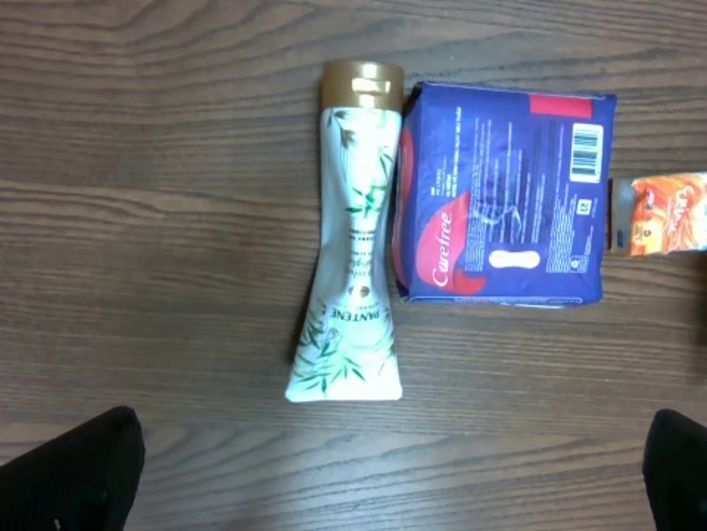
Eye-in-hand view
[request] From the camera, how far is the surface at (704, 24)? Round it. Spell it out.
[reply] Thirty-one centimetres.
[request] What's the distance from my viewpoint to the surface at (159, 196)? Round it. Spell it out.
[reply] Thirty-two centimetres.
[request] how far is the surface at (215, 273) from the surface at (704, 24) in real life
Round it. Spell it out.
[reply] Thirty-seven centimetres.
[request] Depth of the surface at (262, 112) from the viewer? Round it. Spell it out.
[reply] Thirty-one centimetres.
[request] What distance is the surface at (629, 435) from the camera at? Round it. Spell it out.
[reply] Thirty-five centimetres.
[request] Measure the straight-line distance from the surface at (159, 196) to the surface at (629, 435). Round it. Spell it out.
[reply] Thirty-eight centimetres.
